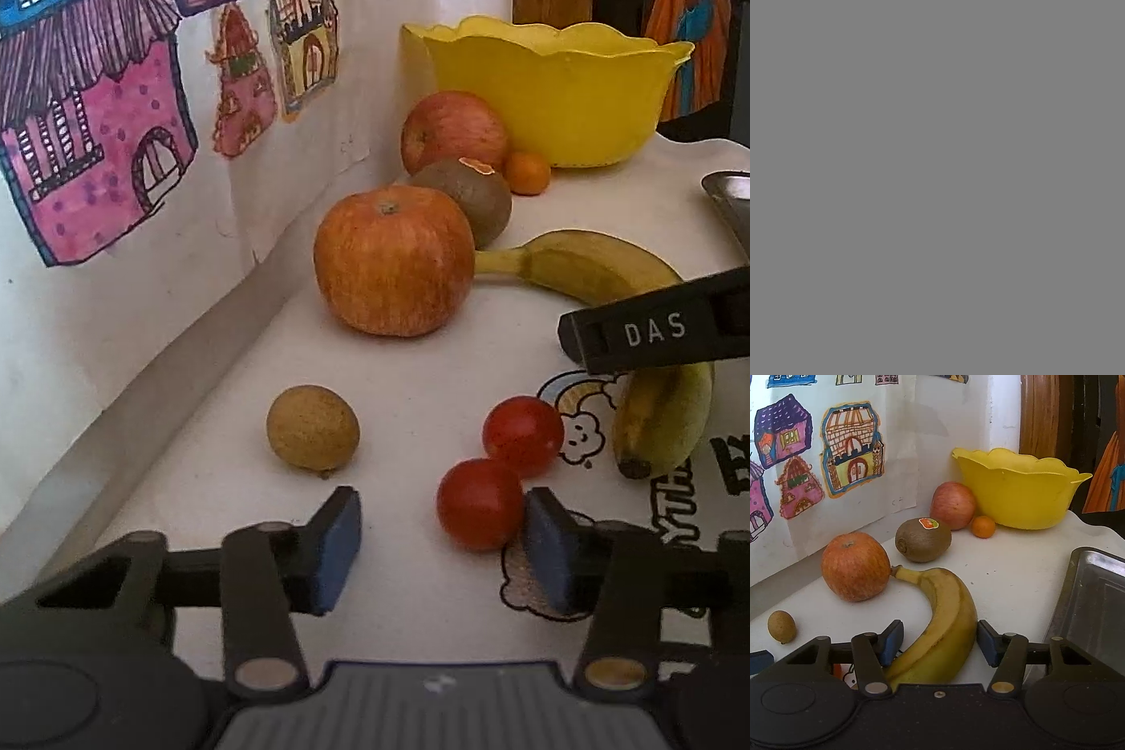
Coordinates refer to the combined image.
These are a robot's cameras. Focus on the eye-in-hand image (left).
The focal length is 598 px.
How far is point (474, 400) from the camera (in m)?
0.22
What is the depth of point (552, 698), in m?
0.05
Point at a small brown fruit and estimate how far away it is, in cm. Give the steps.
Pixel: (314, 427)
Endpoints: (266, 418), (359, 442)
Span in pixels = sqrt((359 - 266)^2 + (442 - 418)^2) = 96 px
True span: about 2.9 cm
Distance from the camera = focal length * true span / span in pixels = 598 * 2.9 / 96 = 18.1 cm
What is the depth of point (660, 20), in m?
0.78
